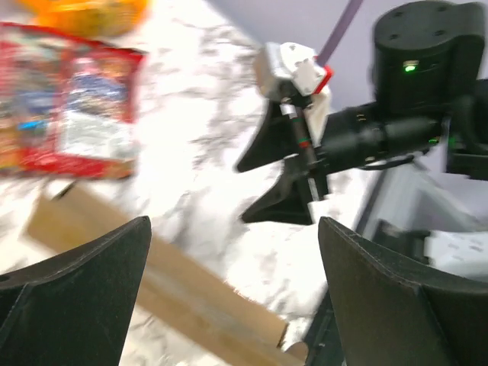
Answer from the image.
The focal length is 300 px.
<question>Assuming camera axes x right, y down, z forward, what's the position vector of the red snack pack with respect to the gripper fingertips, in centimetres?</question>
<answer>[-25.8, -16.5, 28.7]</answer>
